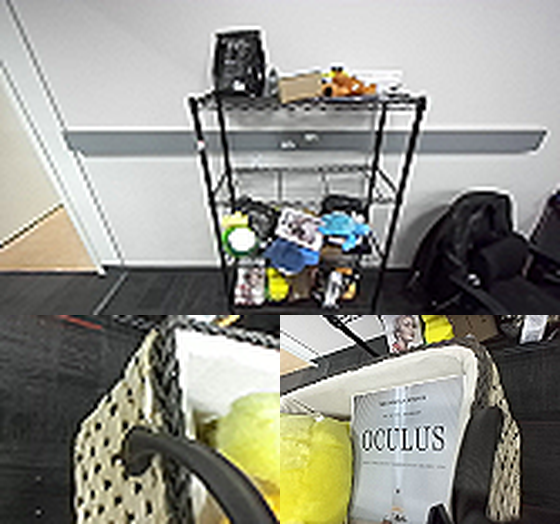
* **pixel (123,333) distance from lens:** 1.092 m
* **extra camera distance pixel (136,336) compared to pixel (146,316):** 0.211 m
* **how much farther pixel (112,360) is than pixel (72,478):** 0.162 m
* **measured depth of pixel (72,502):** 0.868 m
